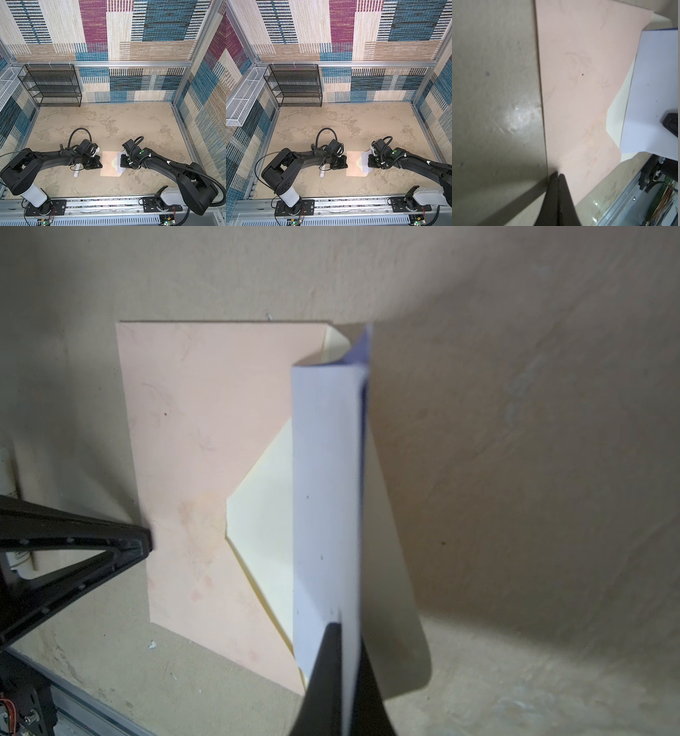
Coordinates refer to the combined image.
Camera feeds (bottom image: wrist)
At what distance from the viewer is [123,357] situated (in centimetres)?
14.3

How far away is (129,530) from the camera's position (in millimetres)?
157

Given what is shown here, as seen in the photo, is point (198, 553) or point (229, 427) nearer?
point (229, 427)

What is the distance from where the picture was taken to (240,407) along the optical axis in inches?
4.86

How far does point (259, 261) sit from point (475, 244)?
73mm

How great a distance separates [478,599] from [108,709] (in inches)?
12.34

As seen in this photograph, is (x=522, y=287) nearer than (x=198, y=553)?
Yes

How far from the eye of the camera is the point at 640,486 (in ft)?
0.260

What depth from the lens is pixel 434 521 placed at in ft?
0.339

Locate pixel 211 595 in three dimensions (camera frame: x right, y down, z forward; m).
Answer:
(-0.070, 0.058, 0.159)

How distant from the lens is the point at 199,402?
131mm

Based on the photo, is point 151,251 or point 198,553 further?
point 198,553

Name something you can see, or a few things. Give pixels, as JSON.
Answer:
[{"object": "letter", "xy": [325, 491]}]

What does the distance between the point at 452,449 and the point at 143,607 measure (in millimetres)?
205

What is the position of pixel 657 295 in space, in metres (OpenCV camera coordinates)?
(0.077, -0.042, 0.069)

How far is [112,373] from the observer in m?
0.149

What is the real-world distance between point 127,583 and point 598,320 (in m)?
0.255

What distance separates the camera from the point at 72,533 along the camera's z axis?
14.0 centimetres
